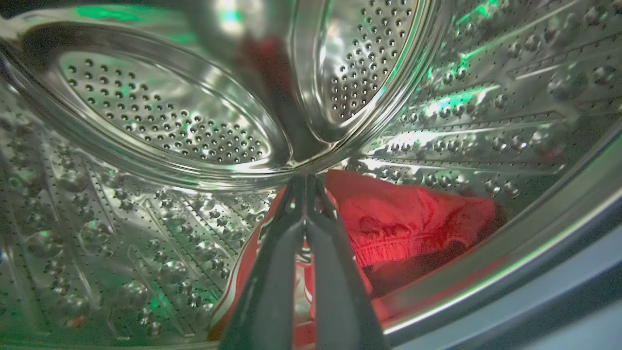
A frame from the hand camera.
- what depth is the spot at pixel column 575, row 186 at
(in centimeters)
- About 13.2 cm.
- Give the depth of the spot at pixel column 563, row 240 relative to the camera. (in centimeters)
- It's roughly 12.5 cm from the lens.
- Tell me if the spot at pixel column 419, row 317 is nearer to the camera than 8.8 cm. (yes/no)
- No.
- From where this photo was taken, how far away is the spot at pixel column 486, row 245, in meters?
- The spot at pixel column 486, row 245 sits about 0.162 m away.
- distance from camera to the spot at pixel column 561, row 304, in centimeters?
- Its depth is about 11.5 cm.
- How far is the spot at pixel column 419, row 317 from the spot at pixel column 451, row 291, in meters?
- Straight line: 0.028 m.
